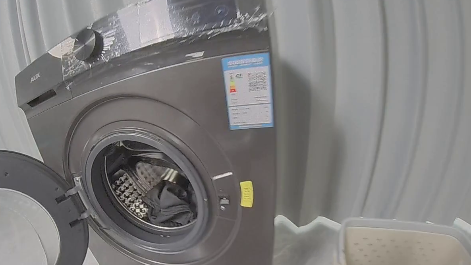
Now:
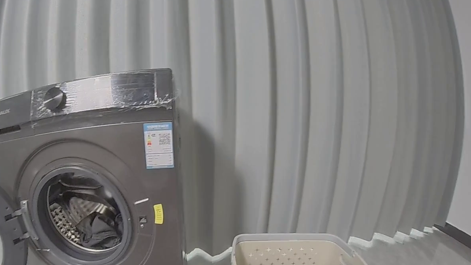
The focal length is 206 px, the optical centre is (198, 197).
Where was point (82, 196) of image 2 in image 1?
[149, 161]
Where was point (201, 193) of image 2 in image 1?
[291, 152]
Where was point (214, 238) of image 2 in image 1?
[302, 207]
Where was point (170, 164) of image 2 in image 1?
[266, 121]
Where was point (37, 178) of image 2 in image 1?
[87, 149]
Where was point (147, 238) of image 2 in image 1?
[229, 223]
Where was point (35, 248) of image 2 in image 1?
[97, 227]
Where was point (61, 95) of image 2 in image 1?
[95, 37]
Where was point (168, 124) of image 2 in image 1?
[263, 57]
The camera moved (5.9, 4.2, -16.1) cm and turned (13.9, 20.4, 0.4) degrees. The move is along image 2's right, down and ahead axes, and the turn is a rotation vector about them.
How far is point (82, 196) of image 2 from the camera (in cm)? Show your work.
Match in image 1: (149, 161)
Lens distortion: too large to triangulate
Depth ≈ 82.4 cm
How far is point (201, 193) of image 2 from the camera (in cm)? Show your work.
Match in image 1: (291, 152)
Lens distortion: too large to triangulate
Depth ≈ 105.6 cm
